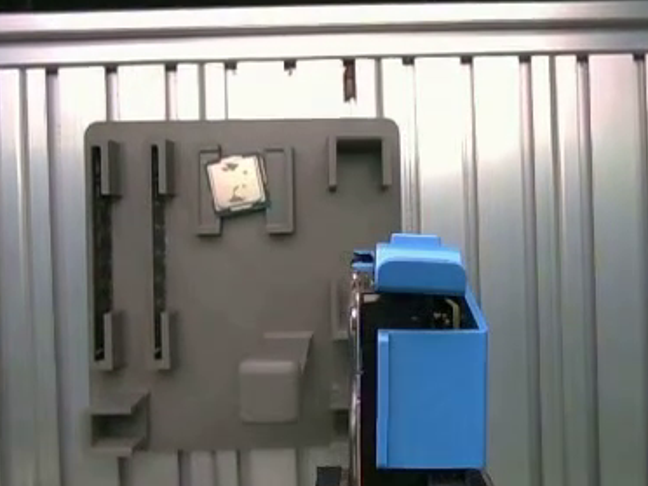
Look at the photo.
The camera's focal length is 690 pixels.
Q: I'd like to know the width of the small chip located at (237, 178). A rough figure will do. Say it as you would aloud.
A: Three centimetres
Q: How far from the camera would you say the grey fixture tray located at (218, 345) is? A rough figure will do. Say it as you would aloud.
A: Forty-five centimetres
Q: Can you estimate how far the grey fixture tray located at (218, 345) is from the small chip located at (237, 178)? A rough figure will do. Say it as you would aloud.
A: Eleven centimetres
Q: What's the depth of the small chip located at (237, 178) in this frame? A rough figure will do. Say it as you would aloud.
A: Forty-four centimetres
